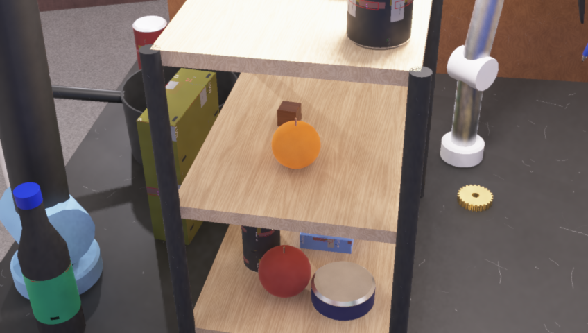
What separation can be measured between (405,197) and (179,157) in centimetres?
39.0

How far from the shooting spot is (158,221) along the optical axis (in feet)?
3.88

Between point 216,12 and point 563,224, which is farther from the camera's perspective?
point 563,224

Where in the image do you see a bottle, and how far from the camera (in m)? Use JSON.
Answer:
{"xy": [46, 267], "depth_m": 0.958}

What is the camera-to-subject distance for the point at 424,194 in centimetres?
128.5

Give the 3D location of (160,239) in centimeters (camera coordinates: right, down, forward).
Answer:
(-20.2, 11.1, 120.2)

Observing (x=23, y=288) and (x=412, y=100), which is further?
(x=23, y=288)

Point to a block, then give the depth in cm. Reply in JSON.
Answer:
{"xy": [288, 112], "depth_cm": 103.5}

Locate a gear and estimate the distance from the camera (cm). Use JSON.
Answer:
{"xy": [475, 198], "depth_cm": 125.6}

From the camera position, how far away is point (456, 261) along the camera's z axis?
115.3 cm

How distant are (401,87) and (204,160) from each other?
317mm

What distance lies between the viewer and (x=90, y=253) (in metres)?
1.13

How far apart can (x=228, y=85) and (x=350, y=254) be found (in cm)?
43.4

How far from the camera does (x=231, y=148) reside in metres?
1.01

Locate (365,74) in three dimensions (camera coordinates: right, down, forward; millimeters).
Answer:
(70, -89, 770)

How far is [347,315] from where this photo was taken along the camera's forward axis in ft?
3.37

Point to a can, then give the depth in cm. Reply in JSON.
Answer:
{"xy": [342, 291], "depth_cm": 103.4}

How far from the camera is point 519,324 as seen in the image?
3.453 feet

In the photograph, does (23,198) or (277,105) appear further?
(277,105)

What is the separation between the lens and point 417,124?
778 mm

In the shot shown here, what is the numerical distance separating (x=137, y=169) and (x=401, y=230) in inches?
24.72
